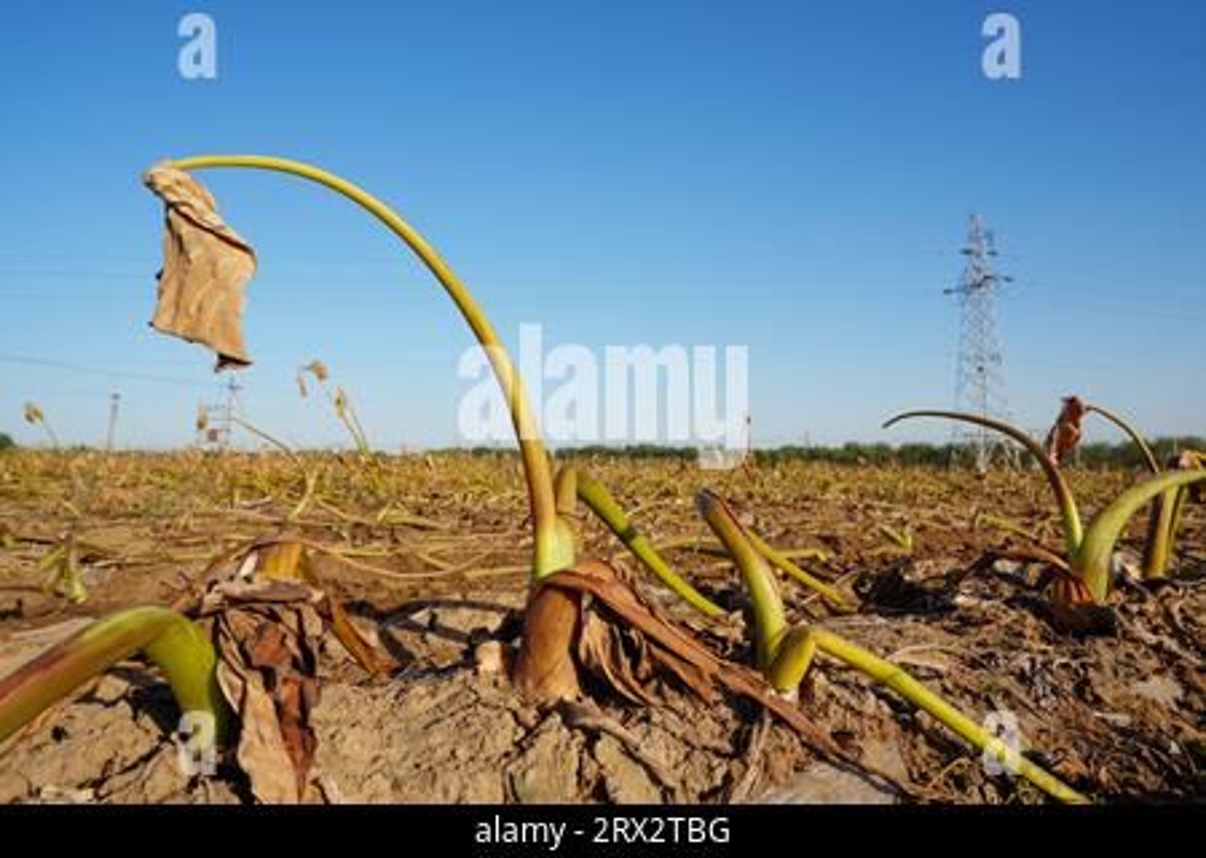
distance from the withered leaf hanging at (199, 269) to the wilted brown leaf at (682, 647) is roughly 42.9 cm
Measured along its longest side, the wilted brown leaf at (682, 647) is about 27.2 cm.
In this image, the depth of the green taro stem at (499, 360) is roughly 82.8 cm.
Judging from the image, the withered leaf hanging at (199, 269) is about 14.9 cm long.
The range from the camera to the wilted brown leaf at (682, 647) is 83.4 cm.
